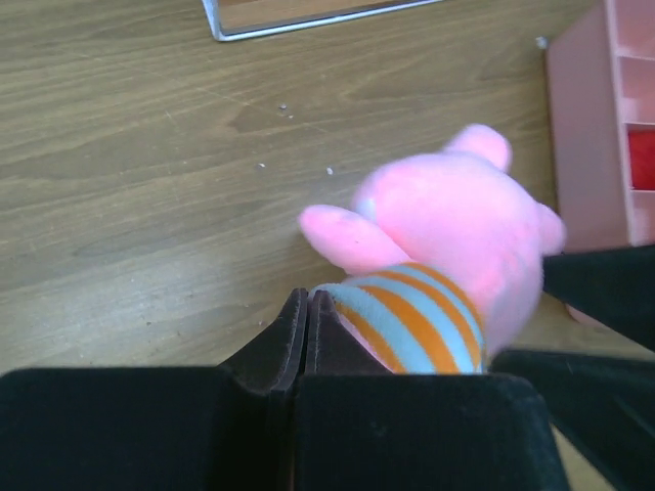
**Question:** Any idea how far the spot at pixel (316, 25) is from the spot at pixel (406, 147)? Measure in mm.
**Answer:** 135 mm.

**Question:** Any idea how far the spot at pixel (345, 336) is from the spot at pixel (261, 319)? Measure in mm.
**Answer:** 235 mm.

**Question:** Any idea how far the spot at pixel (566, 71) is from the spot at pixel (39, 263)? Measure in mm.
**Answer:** 481 mm.

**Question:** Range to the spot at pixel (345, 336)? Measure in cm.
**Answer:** 10.0 cm.

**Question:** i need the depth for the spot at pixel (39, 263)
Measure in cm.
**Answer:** 29.5 cm.

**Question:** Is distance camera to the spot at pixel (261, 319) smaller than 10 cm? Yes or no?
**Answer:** No.

